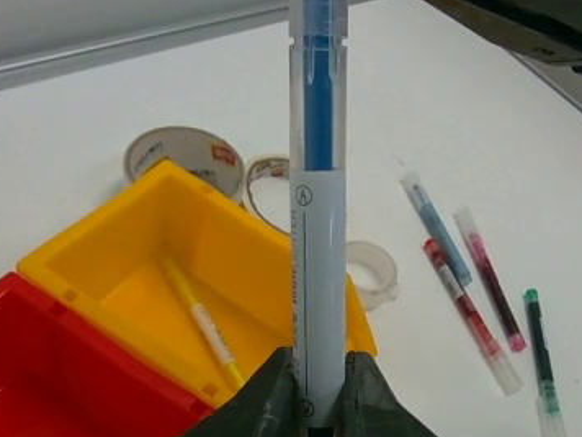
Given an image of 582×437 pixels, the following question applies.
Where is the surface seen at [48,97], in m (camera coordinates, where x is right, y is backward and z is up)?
(-0.192, -0.540, 0.095)

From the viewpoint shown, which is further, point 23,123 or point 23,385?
point 23,123

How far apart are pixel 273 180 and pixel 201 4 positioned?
0.863ft

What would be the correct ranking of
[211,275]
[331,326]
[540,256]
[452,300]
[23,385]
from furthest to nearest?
[540,256] > [452,300] > [211,275] > [23,385] > [331,326]

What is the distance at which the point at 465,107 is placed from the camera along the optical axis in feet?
2.202

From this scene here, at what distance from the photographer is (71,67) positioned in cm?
58.1

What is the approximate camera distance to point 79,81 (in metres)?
0.561

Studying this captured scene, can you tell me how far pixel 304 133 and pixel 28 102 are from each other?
1.551ft

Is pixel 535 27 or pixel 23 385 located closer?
pixel 535 27

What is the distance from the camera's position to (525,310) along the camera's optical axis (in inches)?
19.66

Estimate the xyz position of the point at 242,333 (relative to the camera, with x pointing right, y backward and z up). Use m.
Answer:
(-0.032, -0.427, -0.077)

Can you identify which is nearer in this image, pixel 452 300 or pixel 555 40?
pixel 555 40

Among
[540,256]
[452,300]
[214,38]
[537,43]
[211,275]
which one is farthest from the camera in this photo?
[214,38]

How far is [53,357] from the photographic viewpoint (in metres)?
0.346

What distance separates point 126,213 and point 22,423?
5.21 inches

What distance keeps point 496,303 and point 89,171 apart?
0.330m

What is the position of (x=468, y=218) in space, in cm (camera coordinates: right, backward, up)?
(15.7, -55.6, 0.0)

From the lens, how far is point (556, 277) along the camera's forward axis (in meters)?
0.532

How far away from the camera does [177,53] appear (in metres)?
0.616

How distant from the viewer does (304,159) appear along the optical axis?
0.113 m

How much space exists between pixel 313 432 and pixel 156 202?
308 mm

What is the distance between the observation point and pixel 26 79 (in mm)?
555

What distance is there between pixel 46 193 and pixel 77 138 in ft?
0.206
